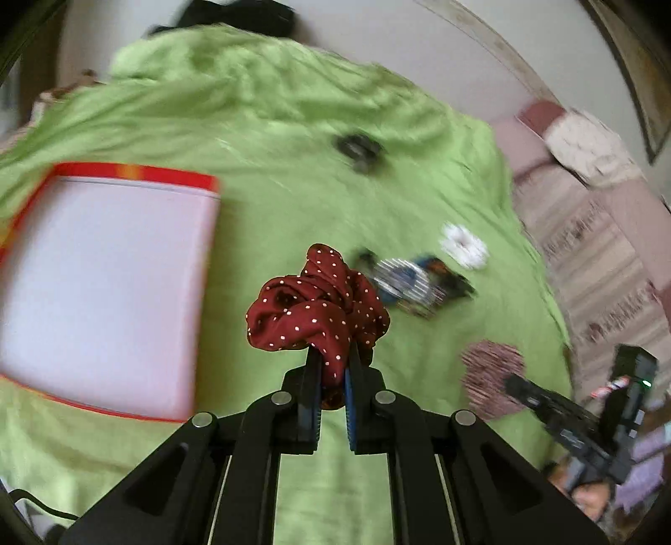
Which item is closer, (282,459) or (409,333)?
(282,459)

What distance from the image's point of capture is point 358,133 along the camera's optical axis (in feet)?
1.383

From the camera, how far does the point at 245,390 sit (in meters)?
0.181

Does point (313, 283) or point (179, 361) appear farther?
point (179, 361)

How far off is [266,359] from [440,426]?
6.52 inches

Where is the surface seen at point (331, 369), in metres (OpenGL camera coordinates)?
(-0.001, -0.035, -0.096)

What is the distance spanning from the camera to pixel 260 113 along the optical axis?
1.422 feet

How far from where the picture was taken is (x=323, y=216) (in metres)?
0.337

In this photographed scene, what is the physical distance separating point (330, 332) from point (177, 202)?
0.257 metres

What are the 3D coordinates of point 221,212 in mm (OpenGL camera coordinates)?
(-132, 79, -275)

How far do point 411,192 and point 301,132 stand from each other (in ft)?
0.825

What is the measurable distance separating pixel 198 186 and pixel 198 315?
0.166 meters

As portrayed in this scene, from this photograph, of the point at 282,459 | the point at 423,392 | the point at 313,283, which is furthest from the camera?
the point at 423,392

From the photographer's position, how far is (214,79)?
0.361m

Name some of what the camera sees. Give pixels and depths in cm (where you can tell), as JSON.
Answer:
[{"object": "striped sofa", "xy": [607, 268]}, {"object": "dark red polka-dot scrunchie", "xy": [315, 310], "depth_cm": 10.5}]

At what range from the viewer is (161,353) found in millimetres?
164

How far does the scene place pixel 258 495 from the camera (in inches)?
1.57

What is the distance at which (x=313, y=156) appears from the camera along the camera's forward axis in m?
0.423
